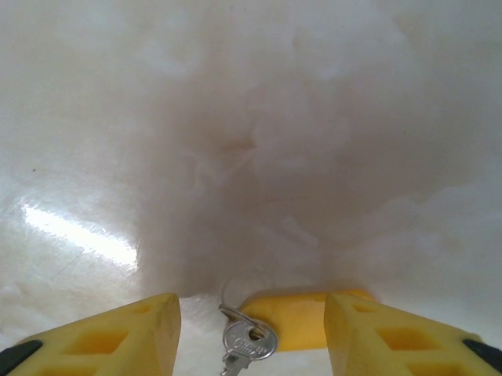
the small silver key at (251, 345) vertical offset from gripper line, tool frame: 2.1 cm down.
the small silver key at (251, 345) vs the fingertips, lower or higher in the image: Lower.
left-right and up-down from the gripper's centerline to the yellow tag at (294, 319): 1.3 cm right, then 0.8 cm down.
